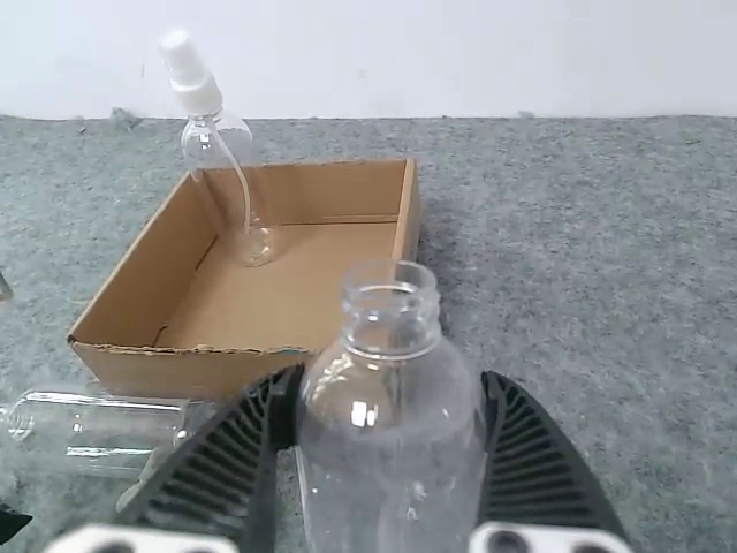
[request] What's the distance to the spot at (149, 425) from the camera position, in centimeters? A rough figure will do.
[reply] 25 centimeters.
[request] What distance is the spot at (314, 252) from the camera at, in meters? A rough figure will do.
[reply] 0.35 meters.
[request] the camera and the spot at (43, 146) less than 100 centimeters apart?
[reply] Yes.
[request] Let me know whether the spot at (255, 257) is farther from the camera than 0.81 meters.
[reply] No.
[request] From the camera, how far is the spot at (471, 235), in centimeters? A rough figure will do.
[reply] 34 centimeters.
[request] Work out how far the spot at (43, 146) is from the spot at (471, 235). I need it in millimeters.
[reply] 458 millimeters.
